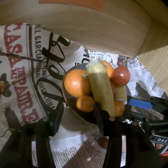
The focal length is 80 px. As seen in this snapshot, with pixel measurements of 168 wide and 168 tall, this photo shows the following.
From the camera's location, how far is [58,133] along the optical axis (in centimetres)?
11.9

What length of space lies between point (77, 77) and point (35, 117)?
11.6 centimetres

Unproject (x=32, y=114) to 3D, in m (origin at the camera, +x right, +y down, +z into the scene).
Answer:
(-0.102, 0.062, 0.126)

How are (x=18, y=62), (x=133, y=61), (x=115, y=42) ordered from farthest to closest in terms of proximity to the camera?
(x=133, y=61), (x=115, y=42), (x=18, y=62)

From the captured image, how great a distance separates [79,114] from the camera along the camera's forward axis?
136 mm

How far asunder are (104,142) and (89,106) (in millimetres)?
77

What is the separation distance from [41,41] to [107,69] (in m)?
0.164

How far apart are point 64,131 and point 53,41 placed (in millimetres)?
184

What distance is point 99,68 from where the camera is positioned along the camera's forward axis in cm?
12.7

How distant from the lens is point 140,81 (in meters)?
0.310

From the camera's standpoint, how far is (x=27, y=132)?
0.179ft

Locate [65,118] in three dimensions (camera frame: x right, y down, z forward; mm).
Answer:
(-36, 67, 142)

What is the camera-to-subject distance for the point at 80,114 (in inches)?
5.40

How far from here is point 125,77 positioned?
0.159 metres

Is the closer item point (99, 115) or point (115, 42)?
point (99, 115)

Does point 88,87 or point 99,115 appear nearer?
point 99,115

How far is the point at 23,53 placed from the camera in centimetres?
11.3
